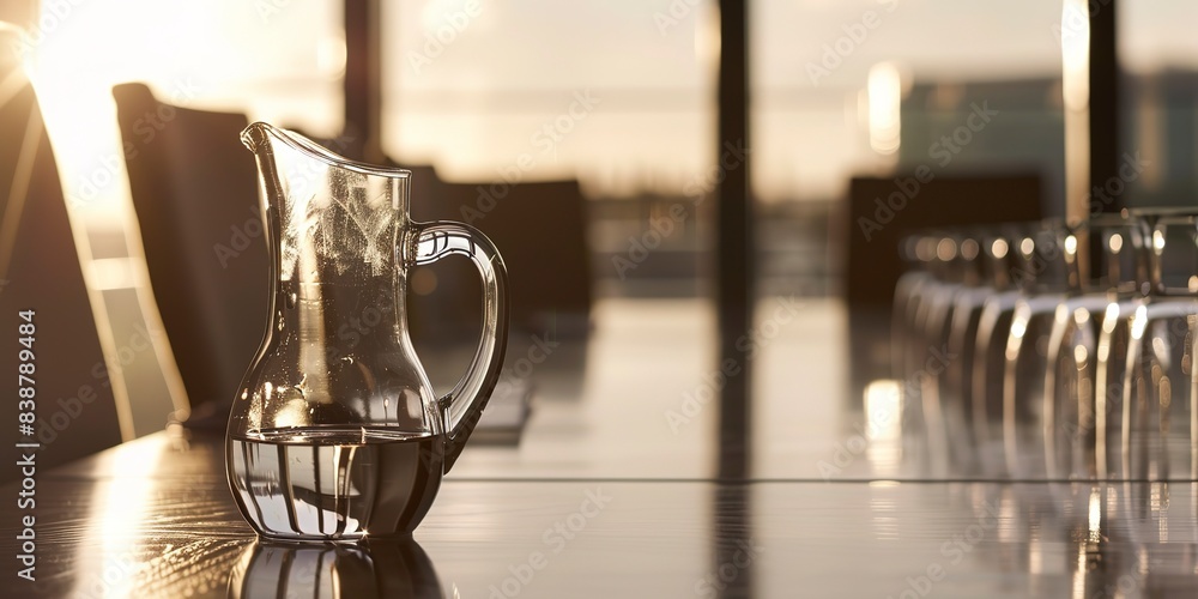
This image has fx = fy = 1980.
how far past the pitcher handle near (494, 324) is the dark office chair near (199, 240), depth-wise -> Around 1.023 metres, I think.
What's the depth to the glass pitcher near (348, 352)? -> Roughly 1.158 metres from the viewpoint.
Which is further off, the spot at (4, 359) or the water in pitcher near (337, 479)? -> The spot at (4, 359) is deeper.
